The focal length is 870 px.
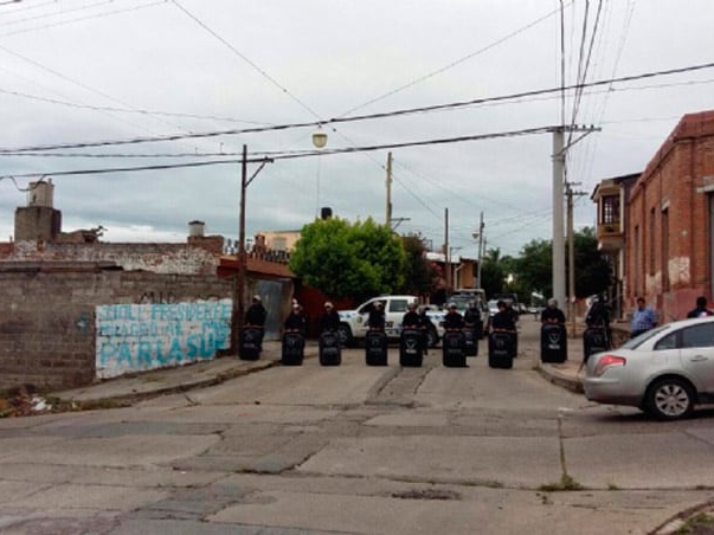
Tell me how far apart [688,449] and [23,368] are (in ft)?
54.4

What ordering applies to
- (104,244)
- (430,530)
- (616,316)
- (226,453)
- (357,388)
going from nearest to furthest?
(430,530)
(226,453)
(357,388)
(104,244)
(616,316)

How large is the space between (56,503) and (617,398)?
783cm

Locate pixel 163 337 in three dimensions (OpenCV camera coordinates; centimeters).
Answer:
(-490, 179, 2194)

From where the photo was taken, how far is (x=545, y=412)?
45.8 ft

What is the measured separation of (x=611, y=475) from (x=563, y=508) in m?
1.61

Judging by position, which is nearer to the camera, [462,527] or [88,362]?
[462,527]

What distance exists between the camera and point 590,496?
8.17m

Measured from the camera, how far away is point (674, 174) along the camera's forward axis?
70.2 ft

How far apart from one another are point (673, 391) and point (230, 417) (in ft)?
22.1

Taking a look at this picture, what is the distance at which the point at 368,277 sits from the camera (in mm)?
36846

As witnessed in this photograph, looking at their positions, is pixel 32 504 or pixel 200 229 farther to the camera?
pixel 200 229

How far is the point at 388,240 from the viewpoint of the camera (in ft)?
128

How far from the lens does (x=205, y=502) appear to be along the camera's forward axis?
8108 mm

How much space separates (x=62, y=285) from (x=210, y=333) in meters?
4.10

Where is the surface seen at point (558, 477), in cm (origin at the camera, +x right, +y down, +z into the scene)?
(206, 216, 901)

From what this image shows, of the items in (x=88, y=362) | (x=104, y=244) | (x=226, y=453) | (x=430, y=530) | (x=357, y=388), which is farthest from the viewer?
(x=104, y=244)

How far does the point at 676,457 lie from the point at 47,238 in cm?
3270

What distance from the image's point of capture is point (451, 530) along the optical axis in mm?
6980

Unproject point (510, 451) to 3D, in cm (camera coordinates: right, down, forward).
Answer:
(185, 221, 1052)

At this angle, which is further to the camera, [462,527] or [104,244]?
[104,244]

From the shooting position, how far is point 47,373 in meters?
21.1

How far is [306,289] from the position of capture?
38916 millimetres
